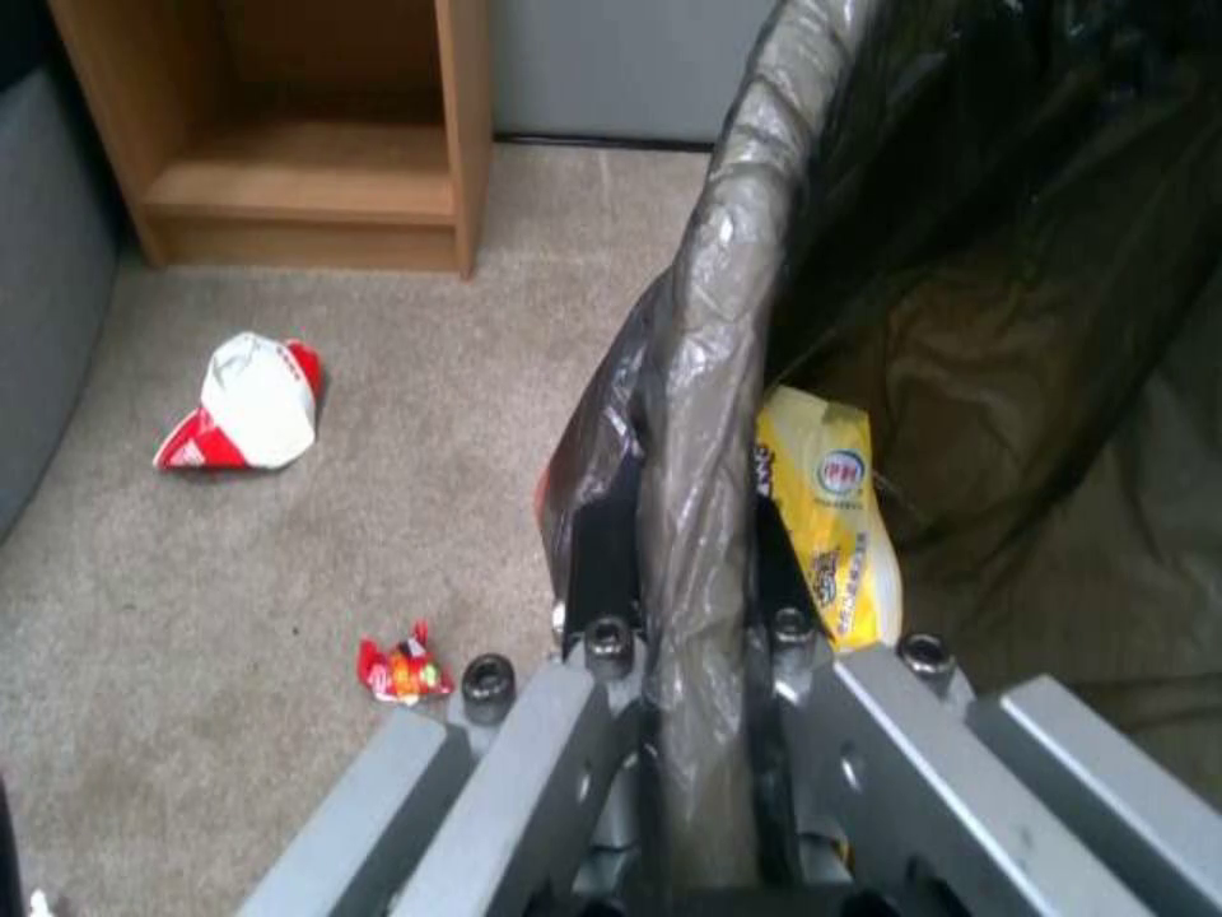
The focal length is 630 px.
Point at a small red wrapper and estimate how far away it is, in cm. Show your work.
Location: (402, 668)
Opposite edges: (359, 680), (435, 658)
Size in the image = √((435 - 359)² + (680 - 658)²) = 79 px
Physical size ≈ 5.3 cm
Depth = focal length · physical size / size in the image = 630 · 5.3 / 79 = 42.3 cm
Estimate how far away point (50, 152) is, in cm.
54.5
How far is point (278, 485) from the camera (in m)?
0.528
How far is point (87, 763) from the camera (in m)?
0.389
